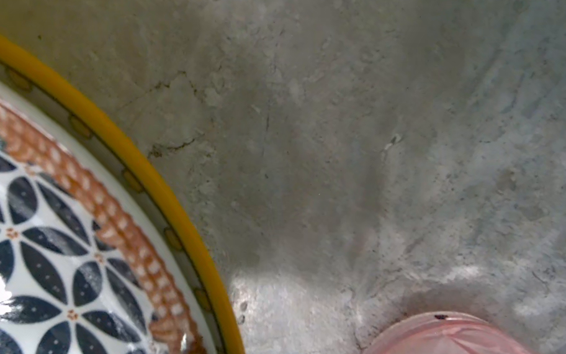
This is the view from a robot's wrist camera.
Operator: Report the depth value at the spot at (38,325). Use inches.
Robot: About 4.1 inches
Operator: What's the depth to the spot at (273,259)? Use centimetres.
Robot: About 13.3 centimetres
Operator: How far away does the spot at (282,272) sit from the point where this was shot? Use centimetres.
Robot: About 13.4 centimetres
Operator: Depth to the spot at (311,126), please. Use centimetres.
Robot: About 12.5 centimetres
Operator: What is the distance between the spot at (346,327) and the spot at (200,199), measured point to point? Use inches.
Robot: About 2.4 inches
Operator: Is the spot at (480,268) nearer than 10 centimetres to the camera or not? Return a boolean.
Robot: False
